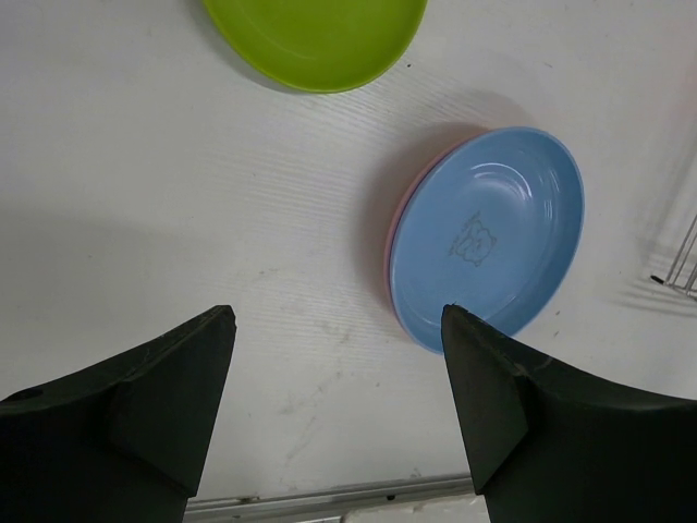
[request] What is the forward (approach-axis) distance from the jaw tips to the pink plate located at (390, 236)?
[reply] 13.4 centimetres
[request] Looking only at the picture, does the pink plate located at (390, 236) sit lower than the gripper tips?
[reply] no
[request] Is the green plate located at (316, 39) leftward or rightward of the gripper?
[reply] left
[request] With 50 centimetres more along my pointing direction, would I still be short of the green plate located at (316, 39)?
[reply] no
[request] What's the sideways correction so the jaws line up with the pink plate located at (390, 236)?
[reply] right by 3.5 centimetres
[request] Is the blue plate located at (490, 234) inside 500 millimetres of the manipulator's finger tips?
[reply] yes
